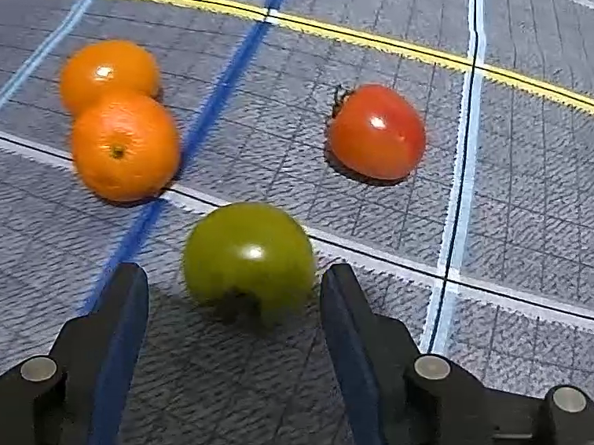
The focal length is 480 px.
[request] Width of the red tomato at 378,132 please. Report lengths in centimeters. Leave out the unit.
[reply] 3.4
[request] Which is nearer in depth, the desk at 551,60 or the green tomato at 248,264?
[reply] green tomato
